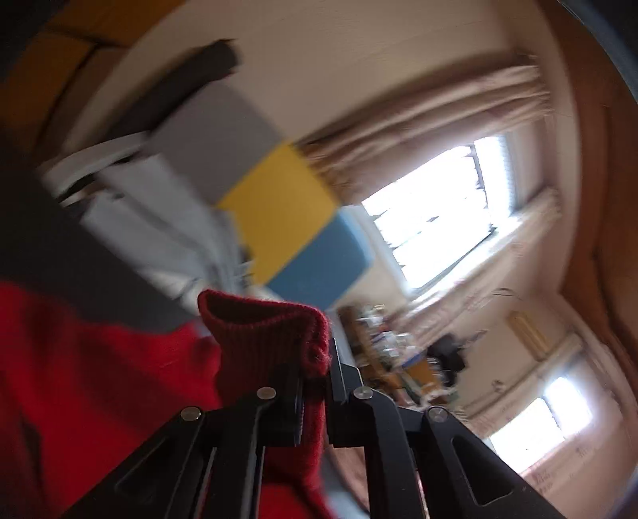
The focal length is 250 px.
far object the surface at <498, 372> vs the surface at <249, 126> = the surface at <498, 372>
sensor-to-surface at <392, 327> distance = 1.890 metres
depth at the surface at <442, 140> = 0.987 metres
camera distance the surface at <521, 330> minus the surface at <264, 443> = 2.330 metres
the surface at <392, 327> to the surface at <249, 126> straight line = 1.725 metres
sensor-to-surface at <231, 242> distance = 0.795 metres
